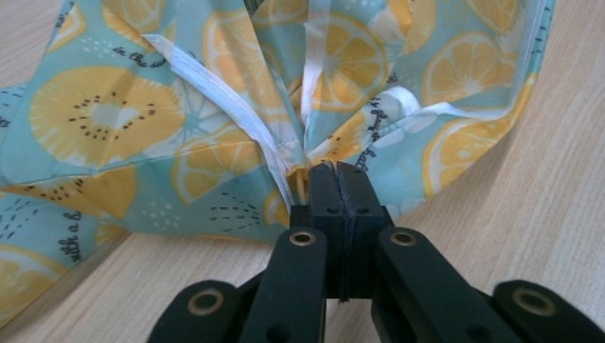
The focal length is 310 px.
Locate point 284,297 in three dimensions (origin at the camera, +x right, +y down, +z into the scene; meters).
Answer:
(-0.003, 0.022, 0.055)

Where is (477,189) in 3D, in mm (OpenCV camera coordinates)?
(69, 7, 121)

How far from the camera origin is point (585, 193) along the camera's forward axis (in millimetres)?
116

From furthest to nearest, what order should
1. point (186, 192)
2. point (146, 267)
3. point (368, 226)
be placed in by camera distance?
point (146, 267) → point (186, 192) → point (368, 226)

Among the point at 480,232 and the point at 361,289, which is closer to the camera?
the point at 361,289

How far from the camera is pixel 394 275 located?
63 millimetres

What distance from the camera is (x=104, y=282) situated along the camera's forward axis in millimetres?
124

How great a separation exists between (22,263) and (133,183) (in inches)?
1.69

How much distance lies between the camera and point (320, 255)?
66mm

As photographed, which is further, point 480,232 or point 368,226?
point 480,232

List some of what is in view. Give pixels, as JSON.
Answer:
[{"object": "cloth", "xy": [216, 116]}]

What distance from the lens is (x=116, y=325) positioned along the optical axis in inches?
4.53

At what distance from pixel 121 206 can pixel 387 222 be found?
9.7cm

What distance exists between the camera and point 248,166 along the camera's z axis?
0.331ft

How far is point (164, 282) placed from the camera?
123mm

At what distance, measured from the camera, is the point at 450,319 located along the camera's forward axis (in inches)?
1.92

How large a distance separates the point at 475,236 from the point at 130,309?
5.27 inches

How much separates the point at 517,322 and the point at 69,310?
14.8 cm
